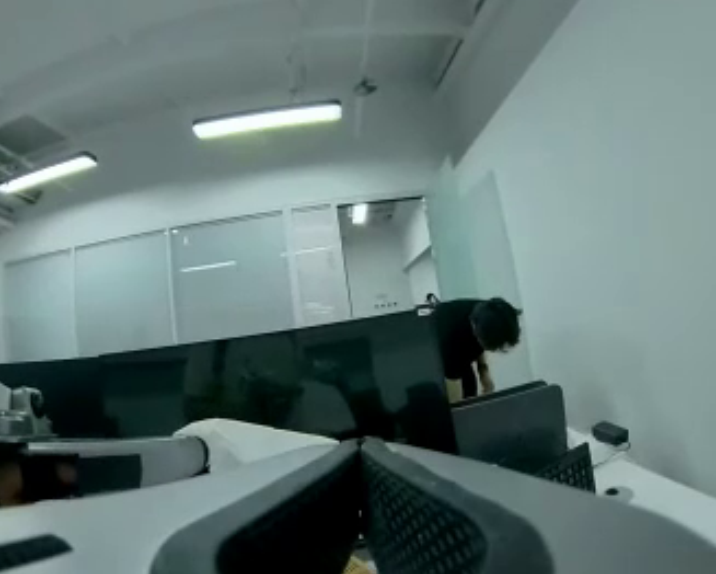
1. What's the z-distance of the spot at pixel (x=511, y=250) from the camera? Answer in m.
It's 2.14 metres away.
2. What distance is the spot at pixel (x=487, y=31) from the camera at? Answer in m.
I'd estimate 2.10 metres.
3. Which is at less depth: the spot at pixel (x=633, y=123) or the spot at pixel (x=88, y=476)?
the spot at pixel (x=88, y=476)
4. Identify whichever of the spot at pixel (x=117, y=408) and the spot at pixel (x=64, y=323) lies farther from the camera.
Farther: the spot at pixel (x=64, y=323)
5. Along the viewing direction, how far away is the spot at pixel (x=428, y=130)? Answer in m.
Roughly 3.04 metres.
